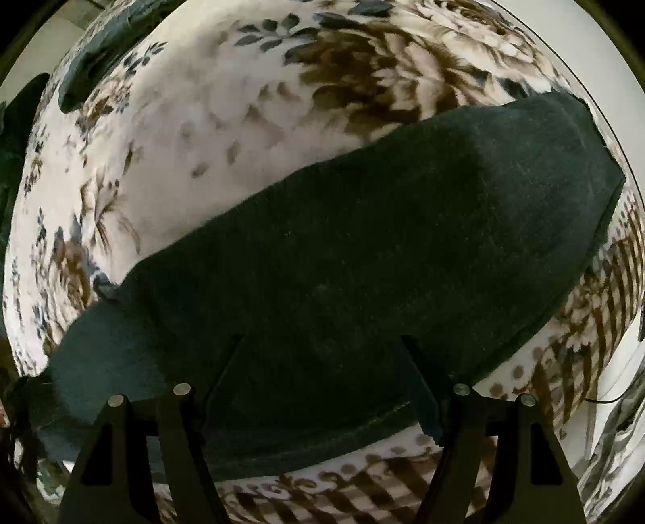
(1) What distance is the floral blanket seen at (x=210, y=133) from the camera at?
a. 10 centimetres
b. 17 centimetres
c. 31 centimetres
Solution: c. 31 centimetres
(2) What distance is the spot at (x=149, y=121) from the camera at?
a. 89 centimetres
b. 54 centimetres
c. 33 centimetres
Solution: c. 33 centimetres
(3) What distance is the spot at (x=441, y=439) from the camera at?
a. 3 centimetres
b. 6 centimetres
c. 21 centimetres
d. 11 centimetres
Solution: b. 6 centimetres
